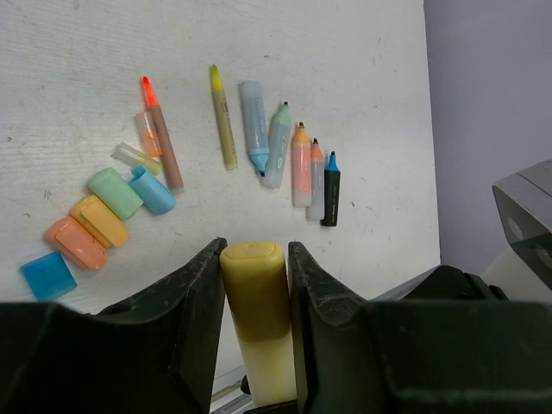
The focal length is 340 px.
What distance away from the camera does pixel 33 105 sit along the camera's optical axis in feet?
0.810

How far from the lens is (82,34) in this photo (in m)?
0.267

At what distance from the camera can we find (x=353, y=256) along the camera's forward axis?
0.495 m

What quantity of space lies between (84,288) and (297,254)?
0.712 ft

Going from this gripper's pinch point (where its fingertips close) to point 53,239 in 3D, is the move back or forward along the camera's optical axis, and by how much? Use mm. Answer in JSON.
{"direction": "forward", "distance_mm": 94}

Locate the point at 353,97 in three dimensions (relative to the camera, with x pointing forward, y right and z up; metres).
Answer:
(0.493, 0.122, 0.164)

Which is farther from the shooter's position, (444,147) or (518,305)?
(444,147)

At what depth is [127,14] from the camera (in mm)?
289

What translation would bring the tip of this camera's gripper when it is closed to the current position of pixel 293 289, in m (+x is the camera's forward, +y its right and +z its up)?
(-0.032, 0.014, -0.011)

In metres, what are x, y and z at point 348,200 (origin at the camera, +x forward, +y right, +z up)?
(0.487, 0.114, 0.014)

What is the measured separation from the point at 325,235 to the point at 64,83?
333 mm

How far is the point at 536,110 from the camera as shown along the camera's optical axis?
0.580 m

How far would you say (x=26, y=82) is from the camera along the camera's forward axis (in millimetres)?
244

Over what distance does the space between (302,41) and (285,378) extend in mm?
399

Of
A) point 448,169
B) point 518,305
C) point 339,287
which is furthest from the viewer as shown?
point 448,169

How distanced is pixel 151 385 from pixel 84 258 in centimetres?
21.9

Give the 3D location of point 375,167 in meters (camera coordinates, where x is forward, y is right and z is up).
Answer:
(0.530, 0.166, 0.066)

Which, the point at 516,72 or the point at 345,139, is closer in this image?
the point at 345,139

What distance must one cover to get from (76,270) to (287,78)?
306 mm

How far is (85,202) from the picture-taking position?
25.8 centimetres

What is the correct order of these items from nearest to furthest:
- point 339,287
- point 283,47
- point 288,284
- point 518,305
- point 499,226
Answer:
point 518,305, point 339,287, point 288,284, point 283,47, point 499,226

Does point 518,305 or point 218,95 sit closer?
point 518,305

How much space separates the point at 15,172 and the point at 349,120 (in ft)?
1.313

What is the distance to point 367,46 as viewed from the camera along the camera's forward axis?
51.7 centimetres

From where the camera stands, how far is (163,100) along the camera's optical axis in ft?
1.019

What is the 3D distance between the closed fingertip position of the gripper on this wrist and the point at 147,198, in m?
0.171

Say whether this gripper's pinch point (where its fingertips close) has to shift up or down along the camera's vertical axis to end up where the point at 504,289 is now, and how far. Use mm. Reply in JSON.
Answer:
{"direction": "down", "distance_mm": 21}
